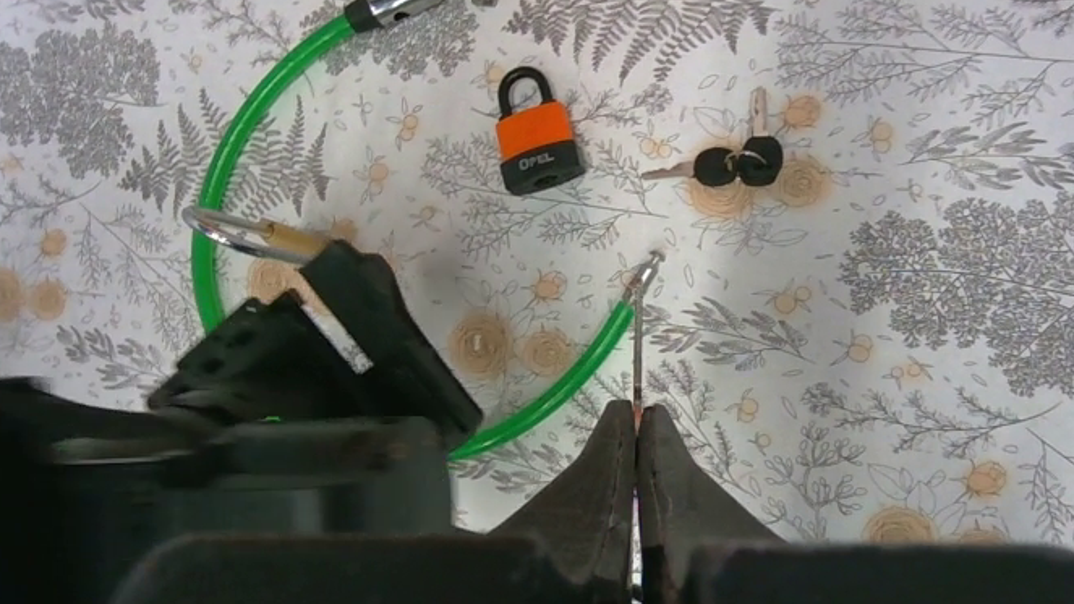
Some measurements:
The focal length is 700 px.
### Which of the orange OPEL padlock @ (538, 148) or the key @ (710, 167) would come nearer the other if slid rightward in the camera's view?
The orange OPEL padlock

### Sliding the orange OPEL padlock @ (538, 148) straight sideways in the image until it meets the key @ (710, 167), which direction would it travel: left or right?
Right

